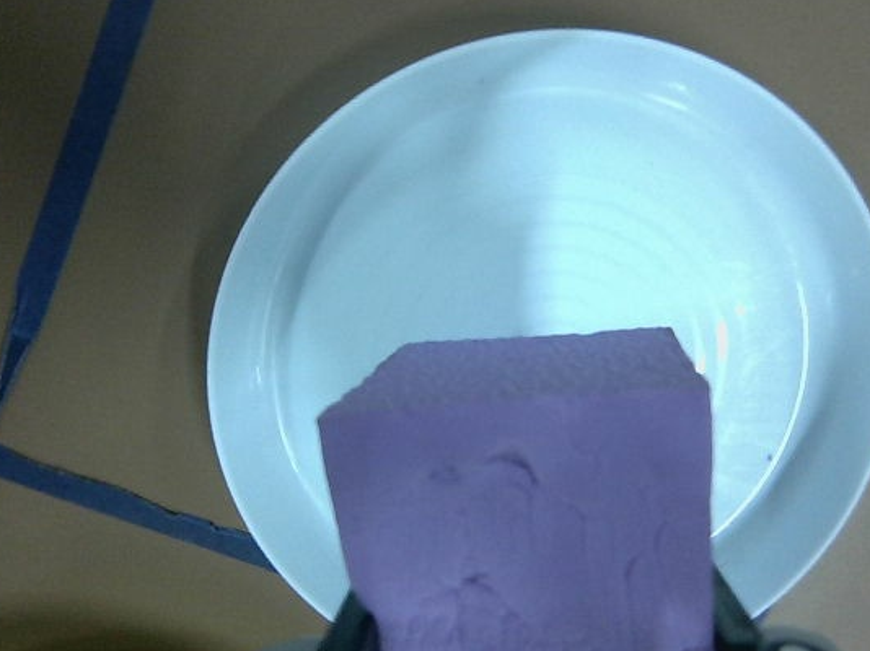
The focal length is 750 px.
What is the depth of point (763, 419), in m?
0.244
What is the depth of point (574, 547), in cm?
11.7
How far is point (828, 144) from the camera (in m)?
0.230
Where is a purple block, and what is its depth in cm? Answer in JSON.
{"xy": [520, 482], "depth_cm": 11.6}
